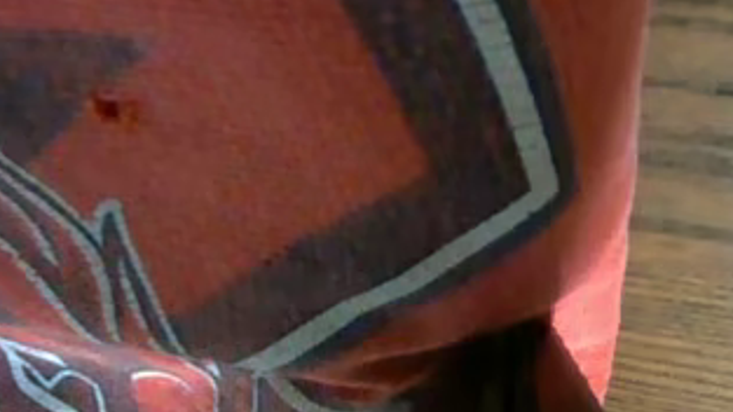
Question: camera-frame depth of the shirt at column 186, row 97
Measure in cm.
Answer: 7.6cm

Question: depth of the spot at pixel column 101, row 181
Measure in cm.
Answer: 8.6cm

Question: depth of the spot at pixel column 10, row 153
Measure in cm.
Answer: 8.8cm

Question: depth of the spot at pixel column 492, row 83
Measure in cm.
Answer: 6.5cm

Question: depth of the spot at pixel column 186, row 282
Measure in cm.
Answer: 9.2cm

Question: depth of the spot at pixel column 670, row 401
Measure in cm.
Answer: 10.6cm

